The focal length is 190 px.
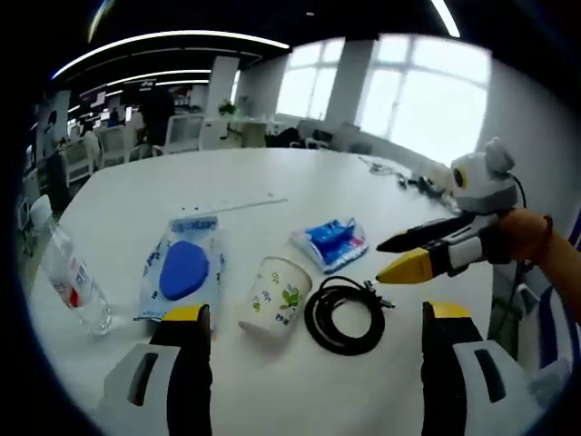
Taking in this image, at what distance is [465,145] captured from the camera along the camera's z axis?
1553 millimetres

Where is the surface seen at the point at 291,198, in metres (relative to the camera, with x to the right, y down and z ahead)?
(-0.048, -0.068, 0.510)

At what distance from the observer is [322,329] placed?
207mm

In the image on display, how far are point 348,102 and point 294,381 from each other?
124.84 inches

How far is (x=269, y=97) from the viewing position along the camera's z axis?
4.003m

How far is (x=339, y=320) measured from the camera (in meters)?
0.231

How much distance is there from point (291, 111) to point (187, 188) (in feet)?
12.651

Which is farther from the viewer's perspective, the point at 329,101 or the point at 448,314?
the point at 329,101

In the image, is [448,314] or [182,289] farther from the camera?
[182,289]

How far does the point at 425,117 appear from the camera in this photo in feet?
5.977

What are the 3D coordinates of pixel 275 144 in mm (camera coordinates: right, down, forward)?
(-469, -1083, 2458)

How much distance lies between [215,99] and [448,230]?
590.0cm

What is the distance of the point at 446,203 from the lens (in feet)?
2.922

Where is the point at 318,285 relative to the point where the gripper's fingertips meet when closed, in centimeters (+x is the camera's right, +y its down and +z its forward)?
(1.5, 4.1, 15.3)

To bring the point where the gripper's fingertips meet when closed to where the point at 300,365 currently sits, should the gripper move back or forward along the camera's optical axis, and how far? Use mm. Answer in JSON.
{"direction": "forward", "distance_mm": 45}

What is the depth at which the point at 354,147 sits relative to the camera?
206.7 cm

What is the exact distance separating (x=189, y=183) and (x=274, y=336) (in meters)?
0.493

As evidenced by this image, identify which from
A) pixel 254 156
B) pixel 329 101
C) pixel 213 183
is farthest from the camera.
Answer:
pixel 329 101

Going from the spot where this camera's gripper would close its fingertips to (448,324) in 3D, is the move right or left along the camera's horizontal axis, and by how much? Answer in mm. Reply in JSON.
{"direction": "right", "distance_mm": 70}

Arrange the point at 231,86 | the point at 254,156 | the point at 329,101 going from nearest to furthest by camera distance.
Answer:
the point at 254,156 < the point at 329,101 < the point at 231,86

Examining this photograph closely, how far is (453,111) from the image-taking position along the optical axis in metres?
1.520

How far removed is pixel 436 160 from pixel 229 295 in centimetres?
248.6

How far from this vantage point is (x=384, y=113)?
7.253 feet

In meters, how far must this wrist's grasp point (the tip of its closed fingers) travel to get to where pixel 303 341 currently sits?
0.113

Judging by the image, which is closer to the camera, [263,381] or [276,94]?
[263,381]

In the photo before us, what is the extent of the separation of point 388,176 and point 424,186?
0.753 ft

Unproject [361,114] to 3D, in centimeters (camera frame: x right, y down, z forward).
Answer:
(76.8, -161.5, 245.9)
